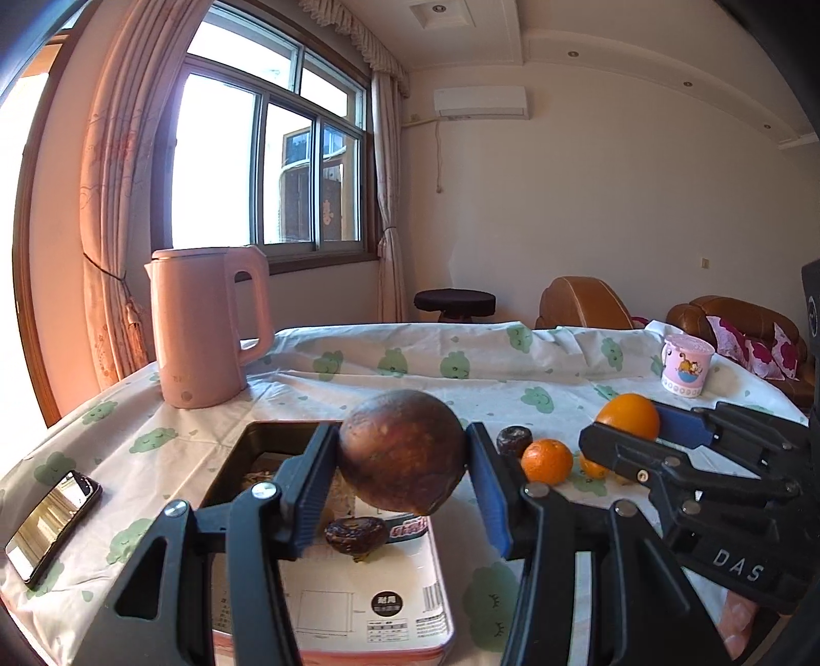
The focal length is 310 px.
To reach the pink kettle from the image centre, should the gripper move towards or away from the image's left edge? towards
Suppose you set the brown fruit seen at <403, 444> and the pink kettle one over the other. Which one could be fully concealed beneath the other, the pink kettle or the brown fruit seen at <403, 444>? the brown fruit
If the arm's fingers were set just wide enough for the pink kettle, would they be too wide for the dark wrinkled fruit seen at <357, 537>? yes
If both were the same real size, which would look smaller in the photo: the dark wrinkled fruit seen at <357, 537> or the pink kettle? the pink kettle
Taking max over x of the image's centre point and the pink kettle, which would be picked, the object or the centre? the centre
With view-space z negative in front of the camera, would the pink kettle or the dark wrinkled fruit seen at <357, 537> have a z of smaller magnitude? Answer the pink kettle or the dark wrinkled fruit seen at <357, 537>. the dark wrinkled fruit
